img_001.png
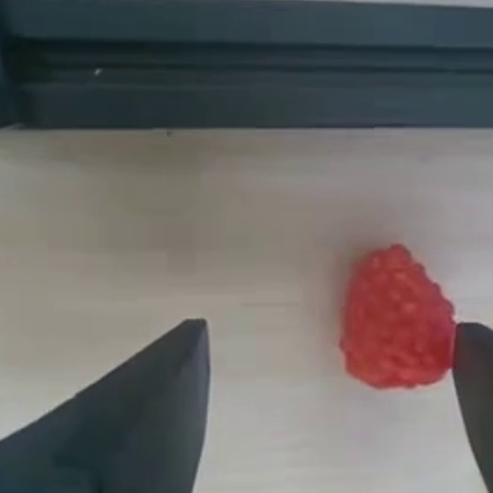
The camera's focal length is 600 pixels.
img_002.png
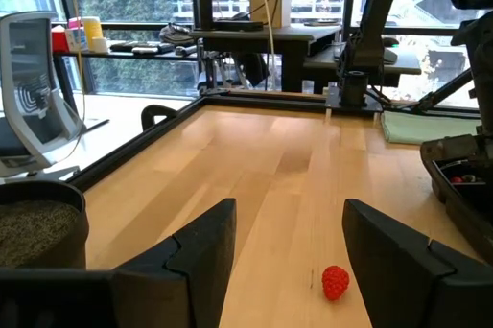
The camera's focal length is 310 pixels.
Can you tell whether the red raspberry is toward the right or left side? right
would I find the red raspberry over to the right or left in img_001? right
